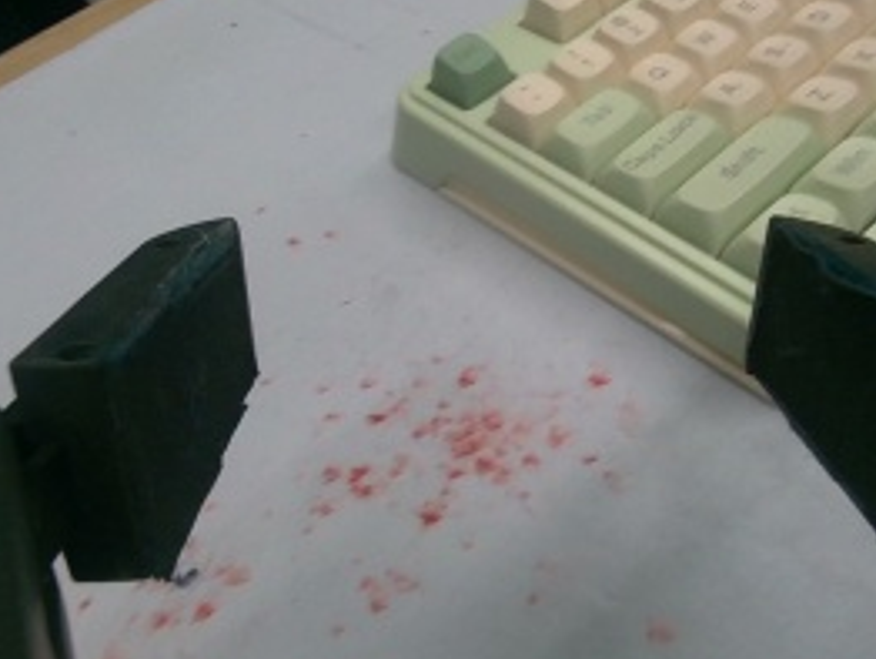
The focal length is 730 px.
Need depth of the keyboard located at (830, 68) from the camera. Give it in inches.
roughly 7.1 inches
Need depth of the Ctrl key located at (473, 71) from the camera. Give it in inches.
roughly 7.9 inches
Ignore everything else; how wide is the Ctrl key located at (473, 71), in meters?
roughly 0.019 meters
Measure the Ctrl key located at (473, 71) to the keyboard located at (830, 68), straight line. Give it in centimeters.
roughly 9.2 centimeters
